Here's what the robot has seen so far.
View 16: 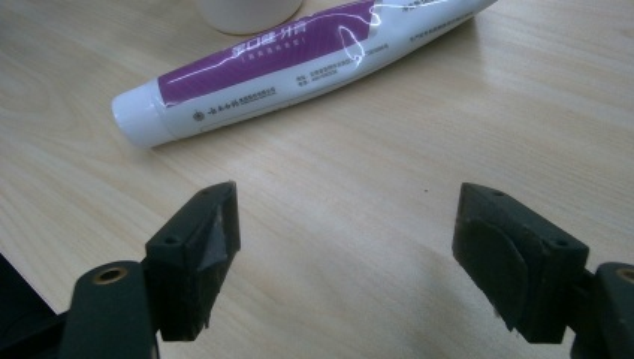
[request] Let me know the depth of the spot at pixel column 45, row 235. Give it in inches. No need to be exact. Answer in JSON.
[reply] {"answer_in": 6}
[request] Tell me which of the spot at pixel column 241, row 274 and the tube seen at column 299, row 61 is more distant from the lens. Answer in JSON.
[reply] {"answer": "tube seen at column 299, row 61"}
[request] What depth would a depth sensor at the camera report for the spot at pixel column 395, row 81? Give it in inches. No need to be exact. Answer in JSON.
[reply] {"answer_in": 7}
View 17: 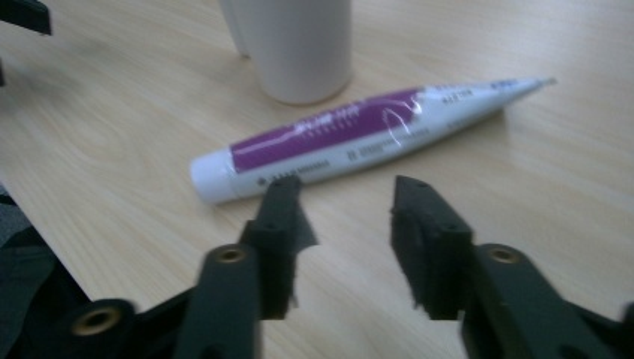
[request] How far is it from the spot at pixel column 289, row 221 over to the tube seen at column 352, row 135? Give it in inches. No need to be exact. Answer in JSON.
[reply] {"answer_in": 4}
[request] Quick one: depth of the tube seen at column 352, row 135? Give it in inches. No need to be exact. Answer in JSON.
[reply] {"answer_in": 7}
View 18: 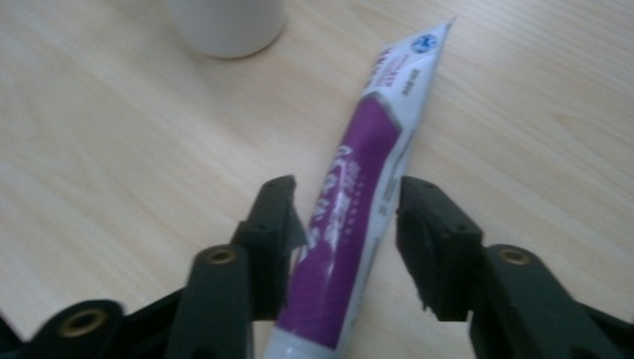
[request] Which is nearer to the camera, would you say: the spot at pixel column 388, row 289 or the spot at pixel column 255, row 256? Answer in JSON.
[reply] {"answer": "spot at pixel column 255, row 256"}
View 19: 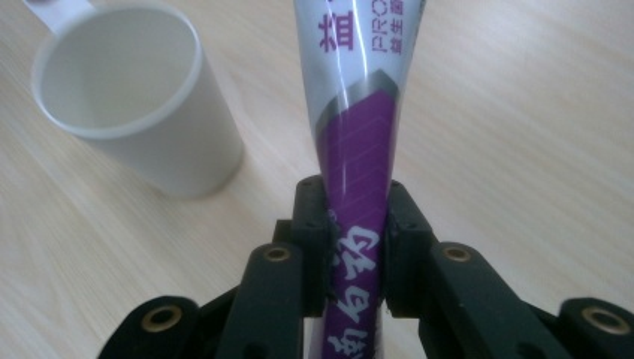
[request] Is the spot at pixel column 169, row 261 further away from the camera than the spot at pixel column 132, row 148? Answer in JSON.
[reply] {"answer": true}
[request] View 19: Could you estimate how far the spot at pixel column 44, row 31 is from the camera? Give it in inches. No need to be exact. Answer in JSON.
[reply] {"answer_in": 11}
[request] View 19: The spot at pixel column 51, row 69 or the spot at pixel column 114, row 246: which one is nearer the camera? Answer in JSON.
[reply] {"answer": "spot at pixel column 51, row 69"}
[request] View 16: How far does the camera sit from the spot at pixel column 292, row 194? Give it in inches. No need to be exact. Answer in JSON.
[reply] {"answer_in": 6}
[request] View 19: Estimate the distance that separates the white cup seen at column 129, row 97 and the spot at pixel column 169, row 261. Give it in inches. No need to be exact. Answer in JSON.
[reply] {"answer_in": 4}
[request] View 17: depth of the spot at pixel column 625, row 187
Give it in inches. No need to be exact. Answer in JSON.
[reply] {"answer_in": 6}
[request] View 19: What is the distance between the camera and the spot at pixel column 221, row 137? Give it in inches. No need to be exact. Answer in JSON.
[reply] {"answer_in": 8}
